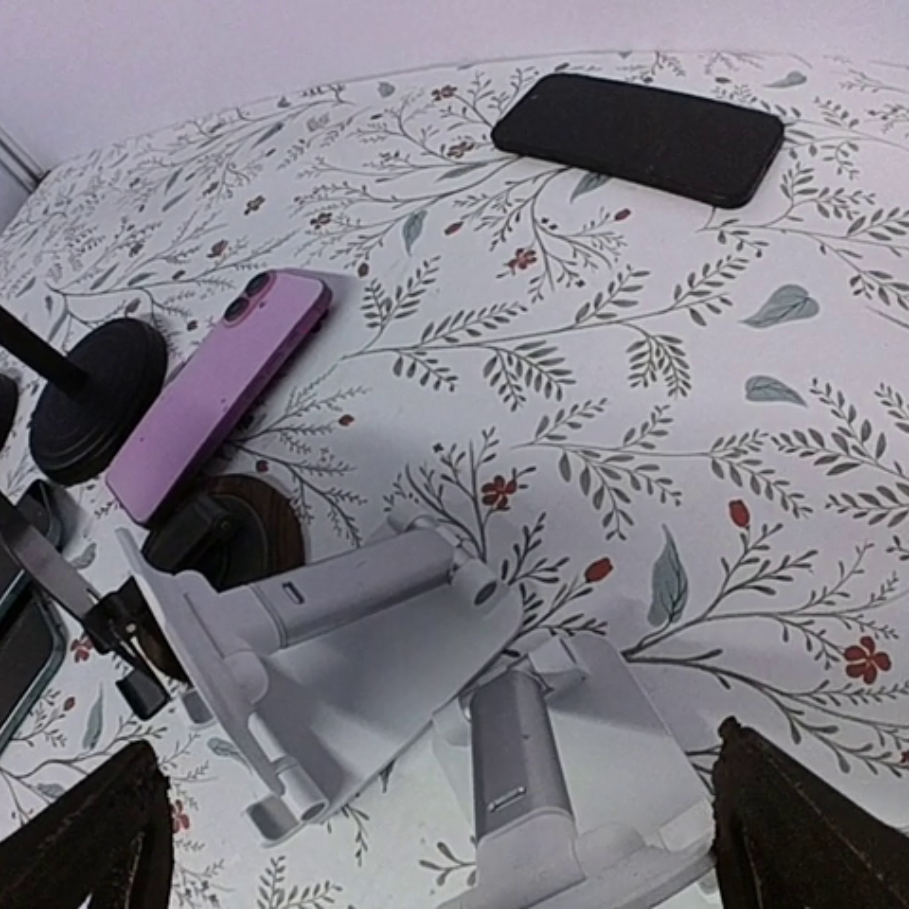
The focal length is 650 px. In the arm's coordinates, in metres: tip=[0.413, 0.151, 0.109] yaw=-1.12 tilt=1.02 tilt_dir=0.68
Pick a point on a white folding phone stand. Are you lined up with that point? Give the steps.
White folding phone stand: pixel (322, 663)
Going straight down, the gripper lands at: (562, 783)
Gap right in the picture ≈ -0.080 m
Gap up in the picture ≈ 0.045 m
Picture right, in the arm's axes = (cos(yaw), sin(yaw)) = (cos(-1.12), sin(-1.12)) = (0.436, -0.900)
Picture up, in the arm's axes = (-sin(yaw), cos(yaw)) = (0.900, 0.436)
Move = gap right · picture right + gap up · picture up = -0.080 · (0.436, -0.900) + 0.045 · (0.900, 0.436) = (0.006, 0.092) m
New position = tip + move = (0.413, 0.151) + (0.006, 0.092) = (0.419, 0.243) m
Distance to move = √(0.006² + 0.092²) = 0.092 m
Lined up (within 0.02 m)? 0.092 ≥ 0.02, so no
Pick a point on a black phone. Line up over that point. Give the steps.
Black phone: pixel (705, 150)
Going straight down, the gripper lands at: (562, 783)
Gap right in the picture ≈ 0.105 m
Gap up in the picture ≈ 0.250 m
Picture right, in the arm's axes = (cos(yaw), sin(yaw)) = (cos(-1.12), sin(-1.12)) = (0.436, -0.900)
Picture up, in the arm's axes = (-sin(yaw), cos(yaw)) = (0.900, 0.436)
Move = gap right · picture right + gap up · picture up = 0.105 · (0.436, -0.900) + 0.250 · (0.900, 0.436) = (0.271, 0.014) m
New position = tip + move = (0.413, 0.151) + (0.271, 0.014) = (0.684, 0.165) m
Distance to move = √(0.271² + 0.014²) = 0.271 m
Lined up before the move (within 0.02 m)? 0.271 ≥ 0.02, so no
